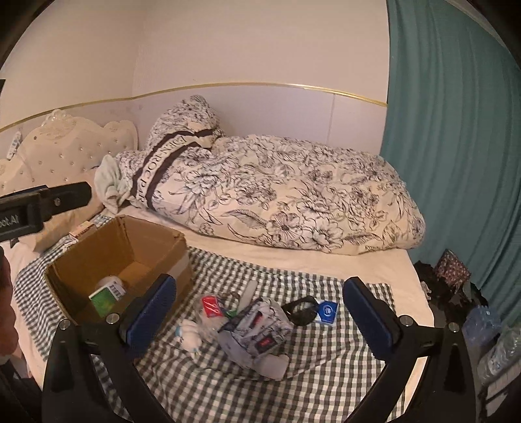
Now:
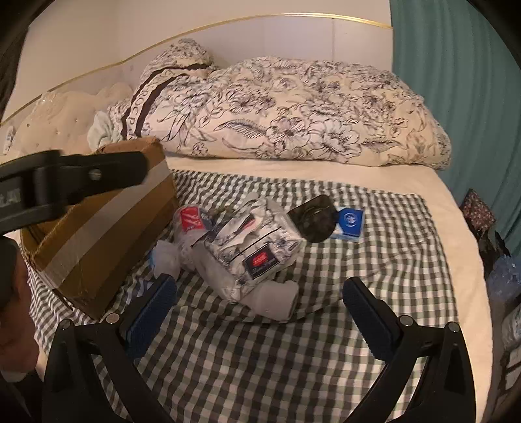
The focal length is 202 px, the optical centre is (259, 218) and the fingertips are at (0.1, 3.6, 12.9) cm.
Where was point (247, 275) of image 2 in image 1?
[256, 352]
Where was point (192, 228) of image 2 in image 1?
[214, 315]
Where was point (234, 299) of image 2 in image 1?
[248, 367]
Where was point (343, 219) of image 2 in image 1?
[322, 309]
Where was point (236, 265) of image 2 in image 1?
[250, 346]
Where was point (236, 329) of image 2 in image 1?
[246, 384]
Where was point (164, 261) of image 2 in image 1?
[192, 338]
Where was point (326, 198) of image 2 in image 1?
[311, 296]
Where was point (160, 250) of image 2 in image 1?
[187, 329]
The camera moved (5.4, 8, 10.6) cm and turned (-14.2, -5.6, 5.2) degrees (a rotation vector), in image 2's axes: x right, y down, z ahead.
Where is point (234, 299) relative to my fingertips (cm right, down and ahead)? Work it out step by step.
In image 1: (248, 367)
Lens distortion: significant, but it mostly cancels in the depth
With the camera's turn undone = (248, 367) rotated by (14.2, 5.6, -5.2) degrees = (278, 300)
Disparity in x = 278 - 234 = 44 px
Pixels from centre = 278 - 259 = 19 px
Depth = (focal length × move right - pixels from centre × move ahead) / disparity = (202 × 5.4 - 19 × 10.6) / 44 = (1090.8 - 201.4) / 44 = 889.4 / 44 = 20.2 cm
Right of the camera ≈ -2.7 cm
Down from the camera ≈ 8.7 cm
Offset = (right, down, depth) - fingertips = (-2.7, 8.7, 20.2) - (0.1, 3.6, 12.9) = (-2.8, 5.1, 7.3) cm
Would closing now pinch that exact spot? no
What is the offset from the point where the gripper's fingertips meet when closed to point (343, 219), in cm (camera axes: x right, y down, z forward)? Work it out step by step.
In image 1: (322, 309)
Lens distortion: too large to triangulate
Depth ≈ 29.1 cm
Right of the camera ≈ 12.8 cm
Down from the camera ≈ 0.1 cm
Offset = (right, down, depth) - fingertips = (12.8, 0.1, 29.1) - (0.1, 3.6, 12.9) = (12.7, -3.5, 16.2) cm
Would closing now pinch that exact spot? no
